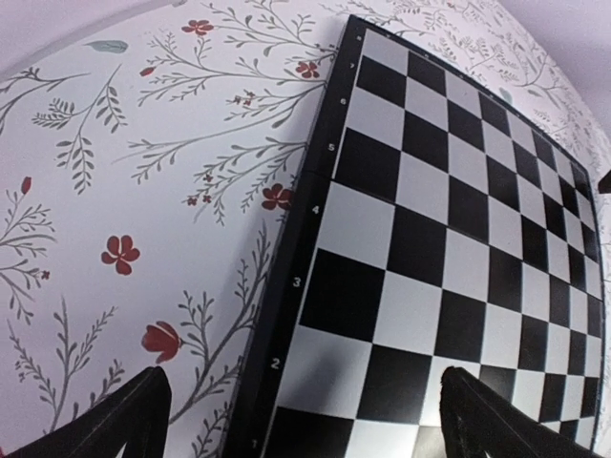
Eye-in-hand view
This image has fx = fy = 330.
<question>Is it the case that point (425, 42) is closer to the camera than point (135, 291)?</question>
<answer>No</answer>
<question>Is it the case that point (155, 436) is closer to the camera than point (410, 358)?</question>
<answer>Yes</answer>
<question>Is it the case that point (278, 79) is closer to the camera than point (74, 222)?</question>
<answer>No</answer>
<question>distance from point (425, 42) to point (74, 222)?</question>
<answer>28.5 centimetres</answer>
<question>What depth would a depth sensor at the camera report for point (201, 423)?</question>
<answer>10.9 centimetres</answer>
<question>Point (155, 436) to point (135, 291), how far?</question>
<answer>5.9 centimetres</answer>
